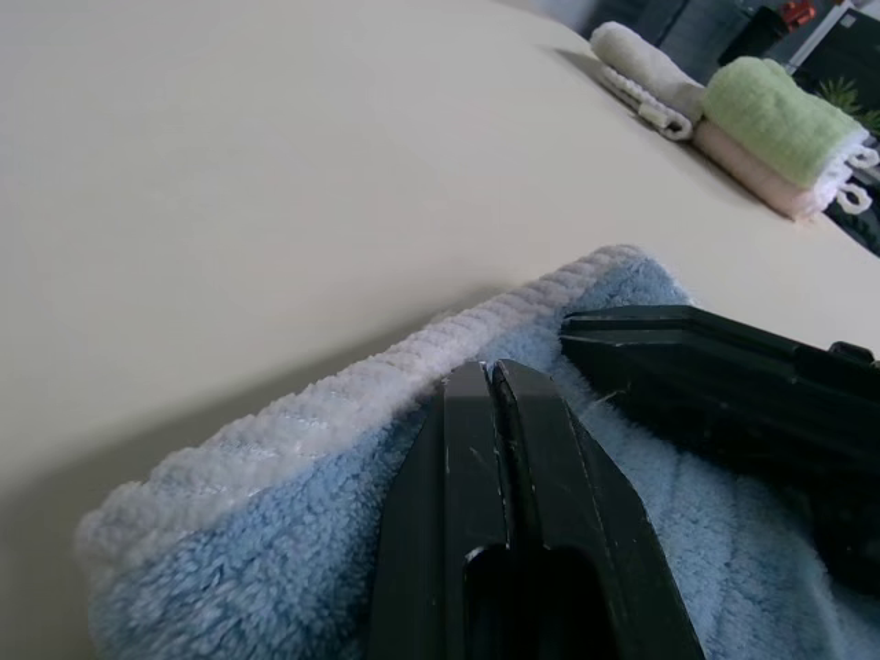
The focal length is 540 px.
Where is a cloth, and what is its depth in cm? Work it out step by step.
Pixel: (784, 124)
Edges: (716, 74), (843, 166)
Span in the image = sqrt((843 - 716)**2 + (166 - 74)**2) = 157 px
Physical span ~ 12.8 cm
Distance from the camera = focal length * physical span / span in the image = 540 * 12.8 / 157 = 44.0 cm
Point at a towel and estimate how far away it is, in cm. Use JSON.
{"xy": [237, 556], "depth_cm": 6.2}
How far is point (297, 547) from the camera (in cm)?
6.6
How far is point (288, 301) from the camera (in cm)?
12.5
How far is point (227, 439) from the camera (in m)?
0.073
